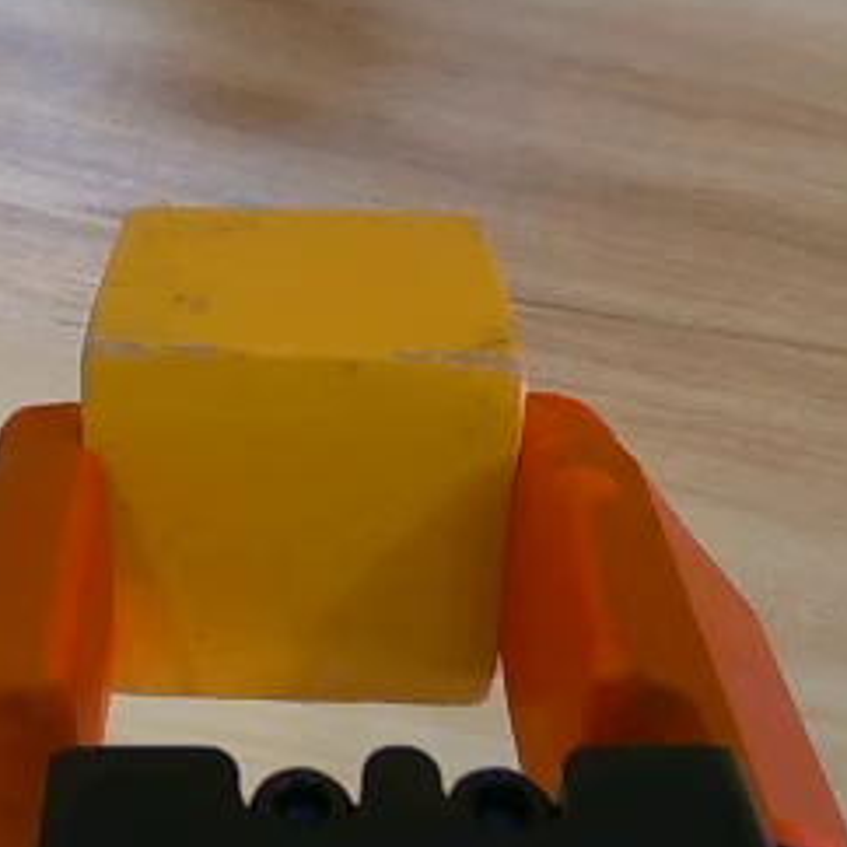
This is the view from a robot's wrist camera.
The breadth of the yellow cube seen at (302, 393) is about 40 mm.
